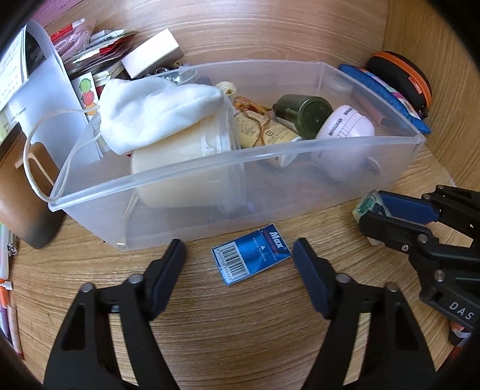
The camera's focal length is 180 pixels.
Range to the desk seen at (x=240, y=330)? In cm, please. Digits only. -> 9.0
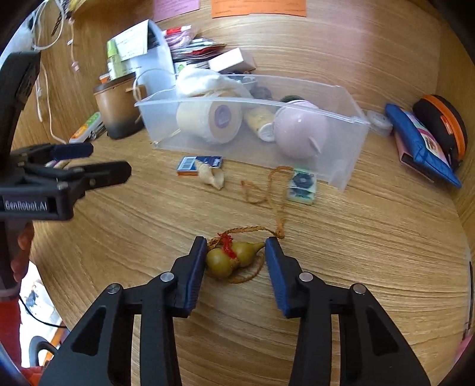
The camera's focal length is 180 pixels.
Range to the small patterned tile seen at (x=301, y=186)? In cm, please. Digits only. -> 15.6
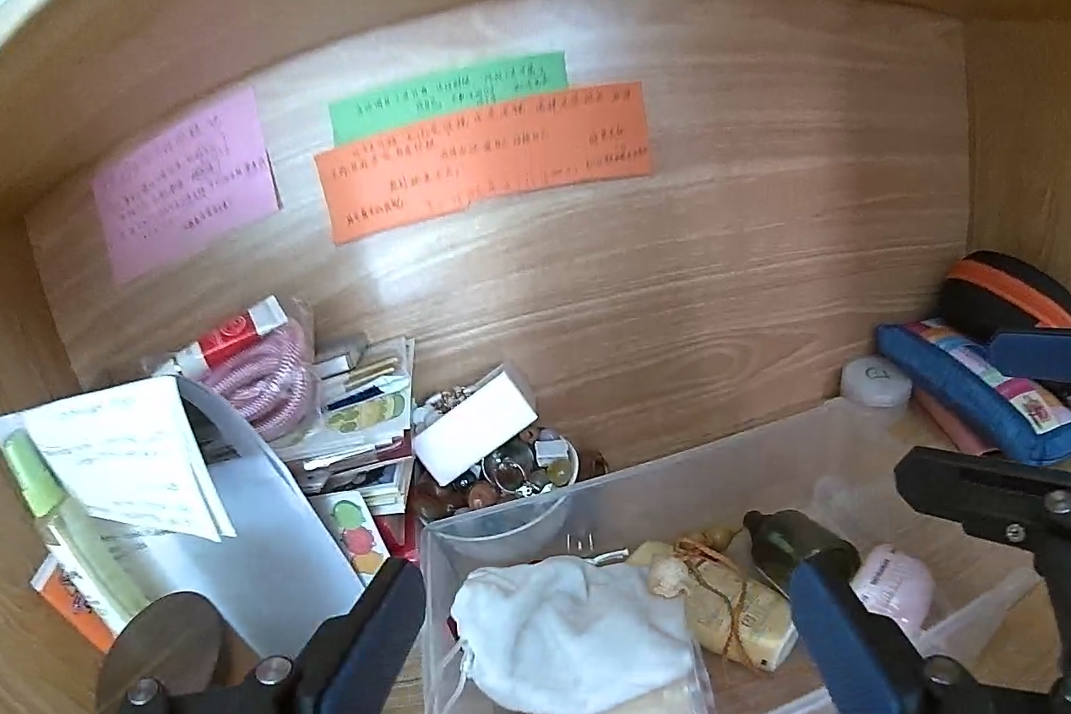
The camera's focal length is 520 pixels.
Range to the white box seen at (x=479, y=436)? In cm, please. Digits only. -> 29.0
